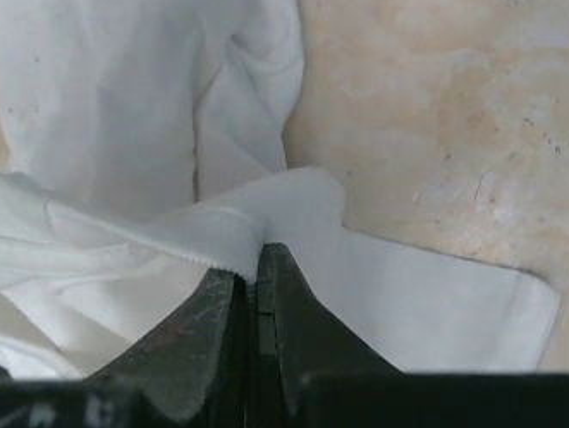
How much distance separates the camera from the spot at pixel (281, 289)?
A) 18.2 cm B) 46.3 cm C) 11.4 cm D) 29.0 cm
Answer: C
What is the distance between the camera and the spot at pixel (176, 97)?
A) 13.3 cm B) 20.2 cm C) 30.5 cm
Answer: C
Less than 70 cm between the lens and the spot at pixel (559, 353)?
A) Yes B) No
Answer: A
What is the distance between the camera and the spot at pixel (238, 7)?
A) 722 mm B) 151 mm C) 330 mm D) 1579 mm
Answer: C
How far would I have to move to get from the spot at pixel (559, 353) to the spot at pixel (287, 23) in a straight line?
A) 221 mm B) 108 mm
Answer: A
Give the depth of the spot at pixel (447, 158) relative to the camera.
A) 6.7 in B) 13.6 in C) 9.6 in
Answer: B
